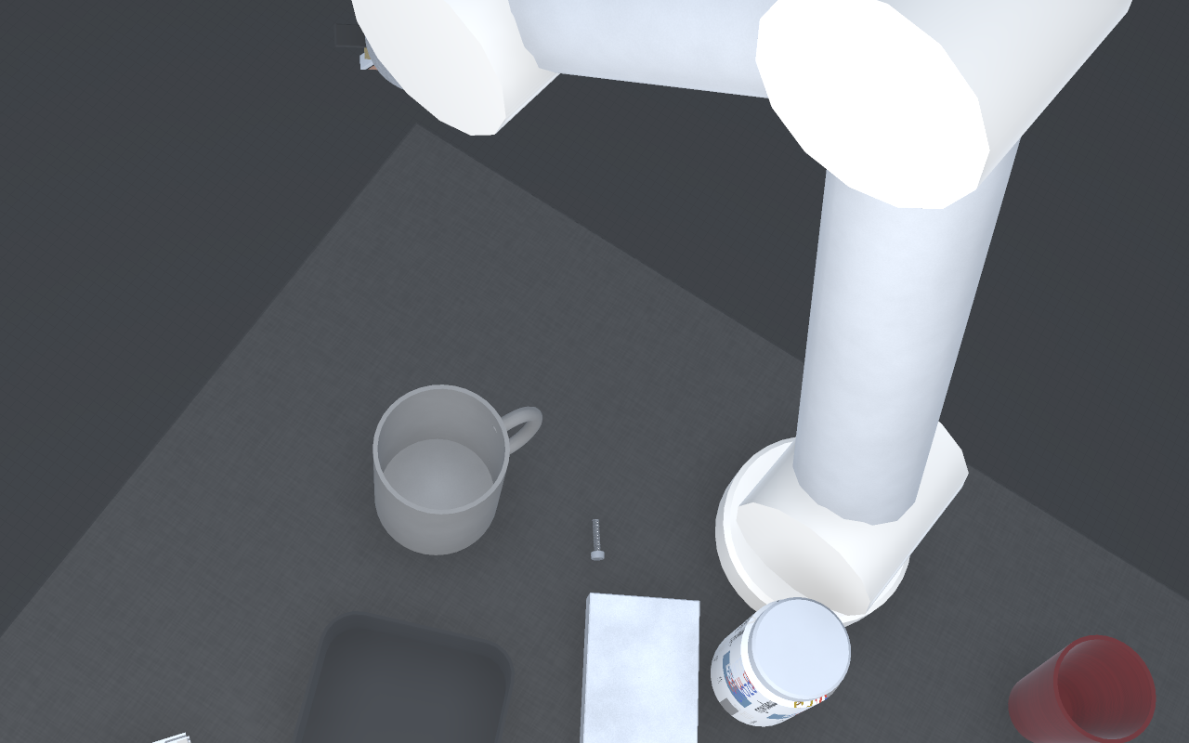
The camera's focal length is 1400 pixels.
In this picture, how far from the camera is the surface at (959, 462)?
Approx. 91.3 cm
Of the jar located at (780, 661) and the mug located at (443, 466), which one is farther from the camera?
The mug
What's the distance to the bolt located at (596, 542) from the camera position?
Approx. 100.5 cm
Please tell me the depth of the cup located at (1088, 694) as seen from the camera.
Approx. 99.1 cm
Camera distance of the surface at (798, 370)?
Approx. 108.4 cm
What's the depth of the surface at (1139, 39) in this frame?
Approx. 227.7 cm
